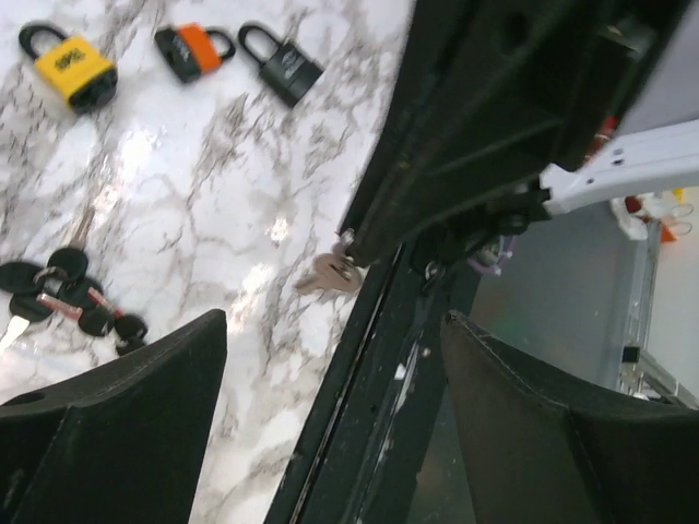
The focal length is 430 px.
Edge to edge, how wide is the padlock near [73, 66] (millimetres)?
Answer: about 43 millimetres
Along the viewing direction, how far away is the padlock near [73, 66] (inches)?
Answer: about 12.8 inches
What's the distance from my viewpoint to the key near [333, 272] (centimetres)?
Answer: about 15.5 centimetres
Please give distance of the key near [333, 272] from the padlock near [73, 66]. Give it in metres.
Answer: about 0.310 metres
